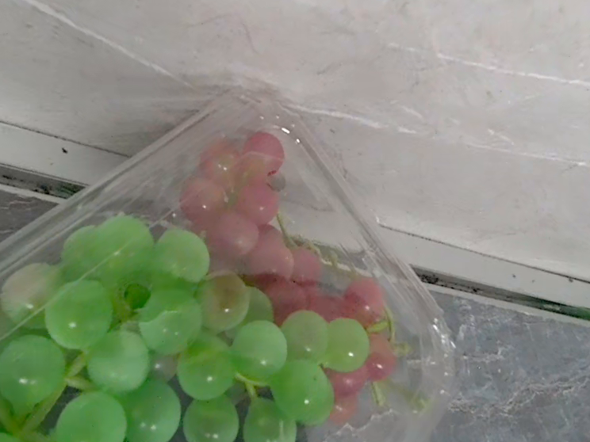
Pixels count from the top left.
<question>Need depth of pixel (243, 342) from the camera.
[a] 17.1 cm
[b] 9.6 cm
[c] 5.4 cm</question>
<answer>a</answer>
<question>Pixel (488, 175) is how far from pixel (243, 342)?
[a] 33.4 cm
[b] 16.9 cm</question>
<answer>b</answer>
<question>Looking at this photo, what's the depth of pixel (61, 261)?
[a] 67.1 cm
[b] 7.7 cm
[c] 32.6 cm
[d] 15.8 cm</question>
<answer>d</answer>
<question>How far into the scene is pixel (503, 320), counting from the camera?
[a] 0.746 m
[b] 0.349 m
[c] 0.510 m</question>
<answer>b</answer>
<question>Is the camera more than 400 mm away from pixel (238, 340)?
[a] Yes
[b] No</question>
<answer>b</answer>
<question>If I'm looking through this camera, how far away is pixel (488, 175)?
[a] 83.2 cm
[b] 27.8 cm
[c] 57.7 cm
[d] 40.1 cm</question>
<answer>b</answer>
